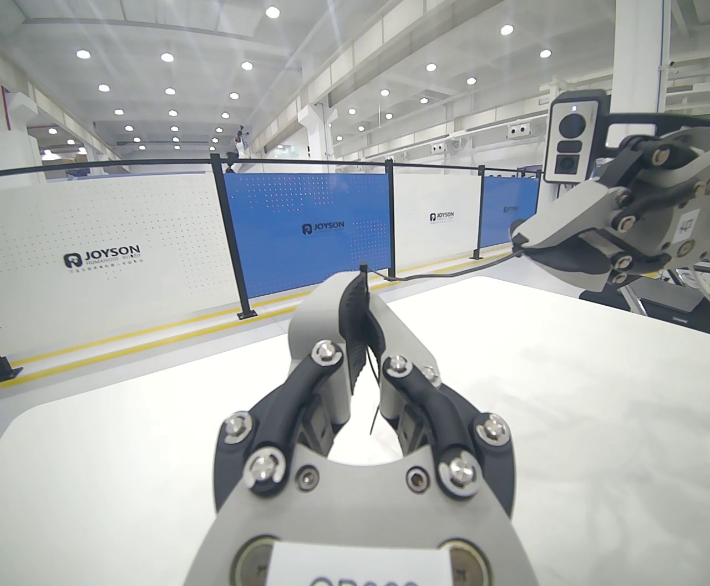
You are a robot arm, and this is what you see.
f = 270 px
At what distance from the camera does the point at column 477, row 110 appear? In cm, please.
498.1

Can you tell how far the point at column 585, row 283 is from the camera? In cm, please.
17.2

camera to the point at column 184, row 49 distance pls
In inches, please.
139.5

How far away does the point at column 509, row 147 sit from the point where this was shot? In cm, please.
505.9

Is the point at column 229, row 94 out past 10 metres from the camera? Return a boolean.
false

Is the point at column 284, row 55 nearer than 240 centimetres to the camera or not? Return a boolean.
false

